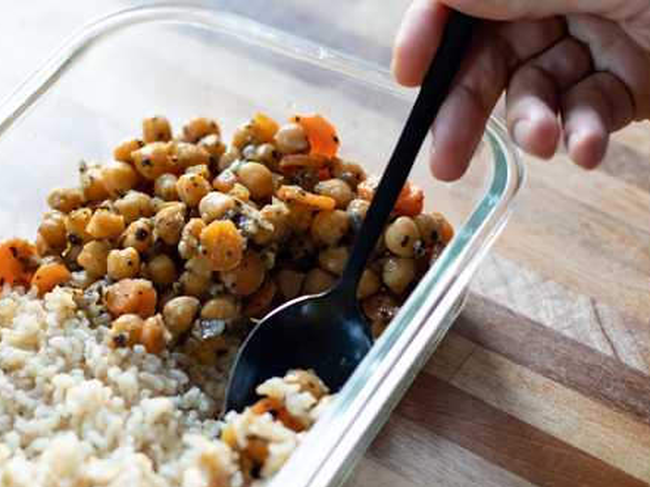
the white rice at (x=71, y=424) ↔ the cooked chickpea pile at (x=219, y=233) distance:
67 millimeters
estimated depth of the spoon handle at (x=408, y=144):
405 millimeters
